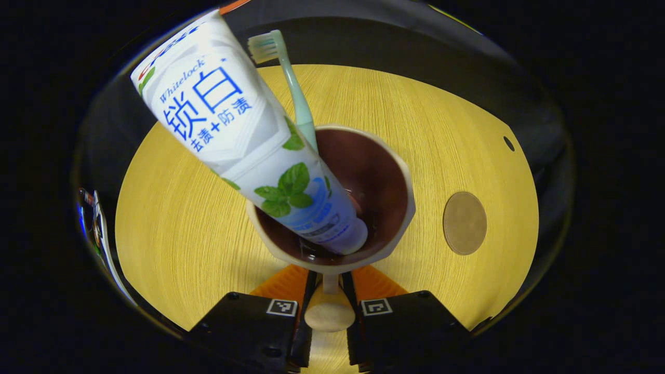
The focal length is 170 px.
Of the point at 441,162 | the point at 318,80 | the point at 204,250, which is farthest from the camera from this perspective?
the point at 318,80

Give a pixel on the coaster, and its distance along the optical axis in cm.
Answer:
(464,223), 15.4 cm

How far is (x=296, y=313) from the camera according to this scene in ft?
0.198

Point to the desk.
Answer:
(182,218)

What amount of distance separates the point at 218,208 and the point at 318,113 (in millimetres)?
184

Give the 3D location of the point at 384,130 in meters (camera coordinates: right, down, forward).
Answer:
(0.069, -0.087, 0.194)

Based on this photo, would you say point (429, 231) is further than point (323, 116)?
No

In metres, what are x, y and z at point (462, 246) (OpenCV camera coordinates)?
(0.162, 0.079, 0.145)

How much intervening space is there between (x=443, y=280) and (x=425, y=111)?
28.0 centimetres

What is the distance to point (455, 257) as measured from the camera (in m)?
0.141

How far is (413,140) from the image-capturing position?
0.190 meters

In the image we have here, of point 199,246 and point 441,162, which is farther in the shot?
point 441,162

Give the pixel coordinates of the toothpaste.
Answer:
(244, 140)

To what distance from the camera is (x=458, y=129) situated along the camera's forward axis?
0.206 metres

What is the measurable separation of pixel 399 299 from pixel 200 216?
0.694ft

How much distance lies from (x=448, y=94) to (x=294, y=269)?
1.487ft

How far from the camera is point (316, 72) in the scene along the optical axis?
0.797ft

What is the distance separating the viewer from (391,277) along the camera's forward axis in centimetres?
13.8

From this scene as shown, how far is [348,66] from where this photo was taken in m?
0.258

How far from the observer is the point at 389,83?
23.7cm
